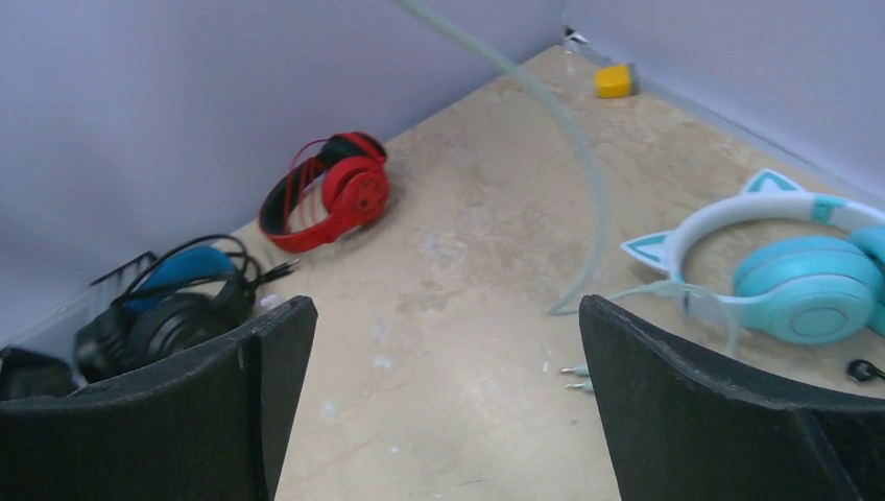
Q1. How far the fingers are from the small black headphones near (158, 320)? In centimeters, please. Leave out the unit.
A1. 40.8

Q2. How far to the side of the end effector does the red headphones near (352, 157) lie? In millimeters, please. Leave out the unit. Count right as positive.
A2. -116

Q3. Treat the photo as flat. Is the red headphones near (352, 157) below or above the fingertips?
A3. above

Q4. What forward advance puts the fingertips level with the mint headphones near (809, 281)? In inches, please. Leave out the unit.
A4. 3.9

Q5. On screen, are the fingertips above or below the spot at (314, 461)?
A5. above

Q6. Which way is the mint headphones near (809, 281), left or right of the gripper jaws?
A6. right

